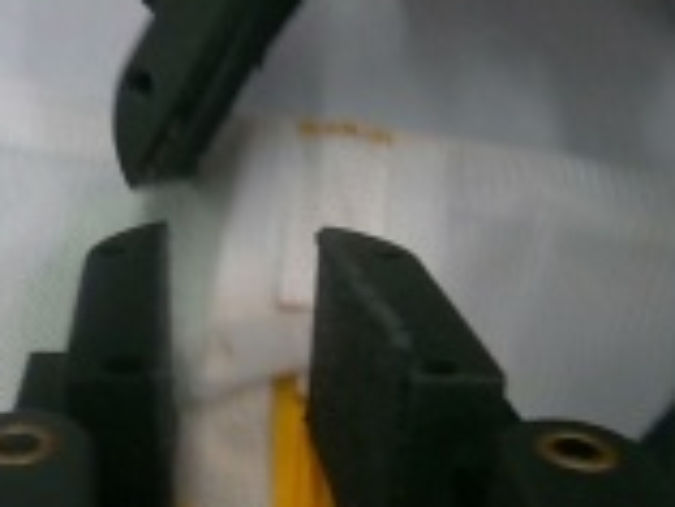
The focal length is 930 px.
1. What's nearer the camera in this picture, the point at 92,491 or the point at 264,27?
The point at 92,491
2. Tell me the distance between the point at 264,27 and the point at 199,195.
Approx. 0.023 meters
3. From the camera, how far is the point at 152,393?
Approx. 0.071 meters
4. Say the depth of the point at 238,229.
Approx. 0.120 meters
5. What's farther from the viewpoint: the point at 199,195 or the point at 148,324?
The point at 199,195
6. 0.05 meters: is the point at 208,290 farther than that from the camera? Answer yes or no.
Yes
